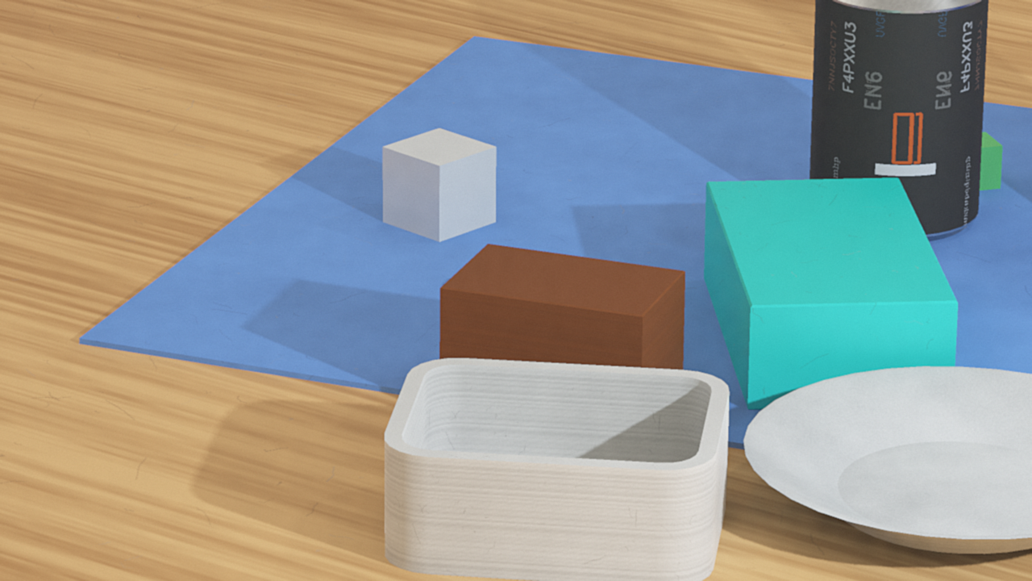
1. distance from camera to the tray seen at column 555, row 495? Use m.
1.59m
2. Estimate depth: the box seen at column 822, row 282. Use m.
1.75m
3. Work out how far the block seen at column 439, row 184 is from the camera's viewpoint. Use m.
1.91m
